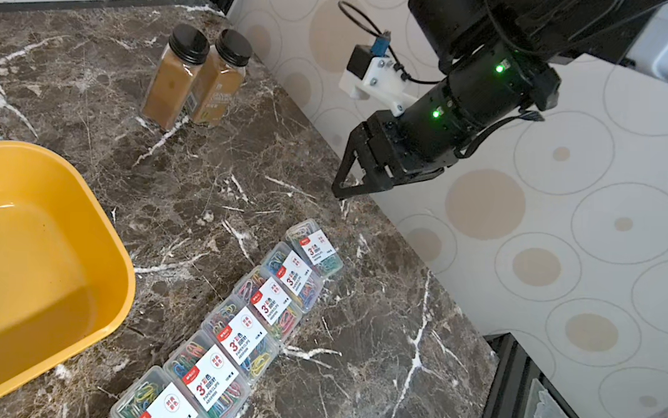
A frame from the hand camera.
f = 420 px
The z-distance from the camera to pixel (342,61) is 29.1 inches.
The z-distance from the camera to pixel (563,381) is 29.6 inches.
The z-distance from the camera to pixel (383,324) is 22.2 inches.
